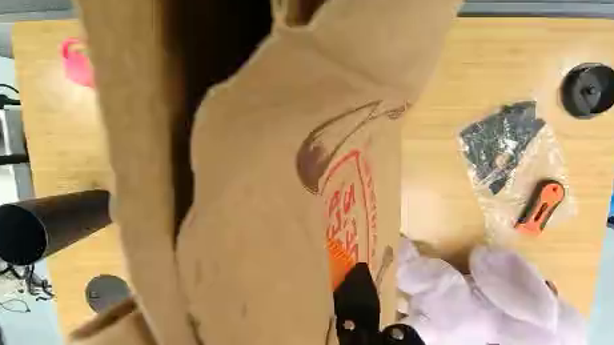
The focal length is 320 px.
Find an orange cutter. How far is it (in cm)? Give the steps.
Position in the image: (548, 197)
Edges: (526, 234), (556, 182)
Span in pixels = √((556 − 526)² + (234 − 182)²) = 60 px
Physical span ≈ 10.3 cm
Distance from the camera = focal length × physical span ÷ span in pixels = 320 × 10.3 ÷ 60 = 54.9 cm
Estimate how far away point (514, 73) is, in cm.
52.9
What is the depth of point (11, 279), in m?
0.891
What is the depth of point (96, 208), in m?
0.531
